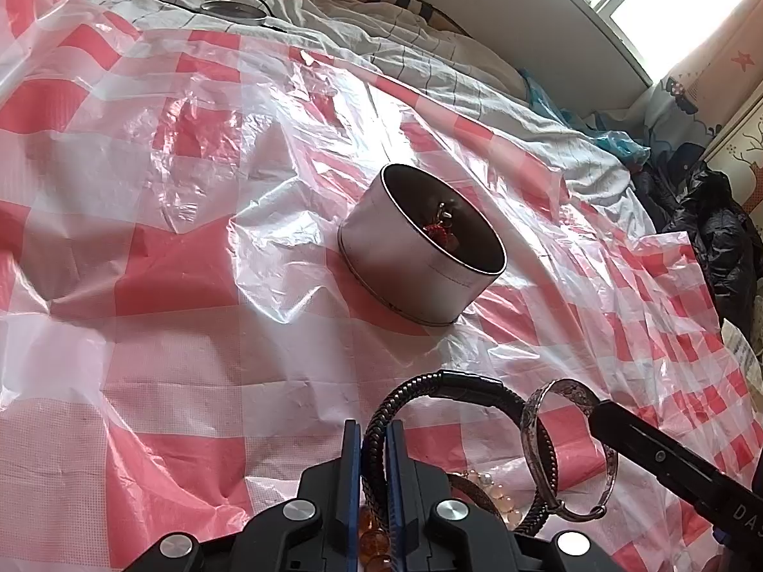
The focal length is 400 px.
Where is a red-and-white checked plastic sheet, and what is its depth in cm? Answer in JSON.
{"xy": [67, 313], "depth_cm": 13.7}
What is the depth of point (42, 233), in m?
0.131
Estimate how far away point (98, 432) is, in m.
0.105
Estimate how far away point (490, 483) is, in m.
0.185
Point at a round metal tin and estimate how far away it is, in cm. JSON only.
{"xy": [422, 249], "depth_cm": 19.8}
